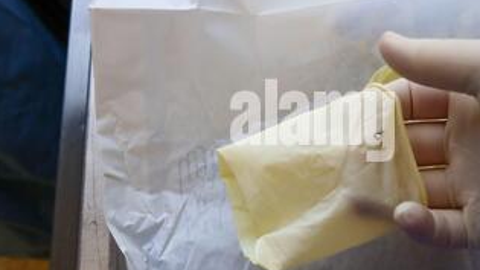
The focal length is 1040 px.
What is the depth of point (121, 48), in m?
0.545
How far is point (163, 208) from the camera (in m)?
0.534
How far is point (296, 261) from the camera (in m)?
0.510
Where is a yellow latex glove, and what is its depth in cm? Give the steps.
Position in the image: (320, 180)
Edges: (236, 228), (404, 133)
Apparent size = sqrt((404 - 236)^2 + (228 - 133)^2) = 193 px
Actual size ≈ 9.5 cm
Distance from the camera = focal length * actual size / apparent size = 1040 * 9.5 / 193 = 51.2 cm
